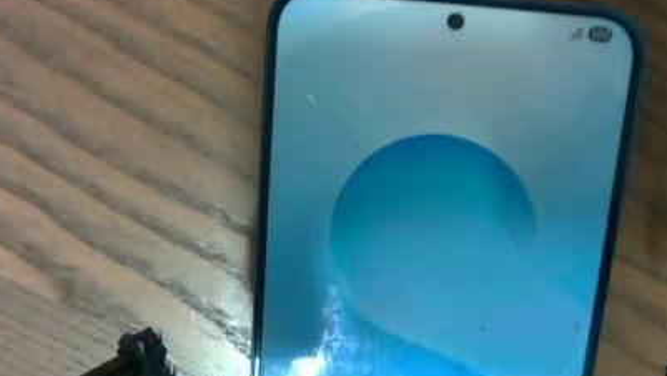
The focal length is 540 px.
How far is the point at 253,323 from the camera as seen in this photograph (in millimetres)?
123

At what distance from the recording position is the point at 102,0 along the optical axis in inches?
4.94

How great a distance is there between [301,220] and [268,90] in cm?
2.7

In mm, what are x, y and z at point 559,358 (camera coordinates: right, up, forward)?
(48, -37, 109)

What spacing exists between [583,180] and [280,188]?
6.2cm

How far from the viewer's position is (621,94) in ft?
0.327

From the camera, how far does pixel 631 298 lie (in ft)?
0.373

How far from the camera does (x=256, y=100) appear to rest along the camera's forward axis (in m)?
0.123

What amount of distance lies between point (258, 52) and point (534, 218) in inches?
2.71

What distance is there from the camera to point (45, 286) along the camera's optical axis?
0.454ft

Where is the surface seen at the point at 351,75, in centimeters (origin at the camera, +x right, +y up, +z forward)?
(0.4, 2.2, 10.9)

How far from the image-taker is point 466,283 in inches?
4.37

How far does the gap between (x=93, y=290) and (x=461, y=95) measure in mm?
97

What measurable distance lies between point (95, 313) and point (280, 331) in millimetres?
48

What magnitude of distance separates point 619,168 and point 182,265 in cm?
9.9

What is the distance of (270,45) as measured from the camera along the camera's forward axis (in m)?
0.112

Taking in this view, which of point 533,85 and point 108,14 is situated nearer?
point 533,85

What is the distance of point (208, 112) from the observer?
125 mm

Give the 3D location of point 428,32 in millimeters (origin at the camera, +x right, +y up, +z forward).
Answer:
(19, 31, 105)

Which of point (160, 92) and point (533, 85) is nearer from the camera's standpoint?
point (533, 85)
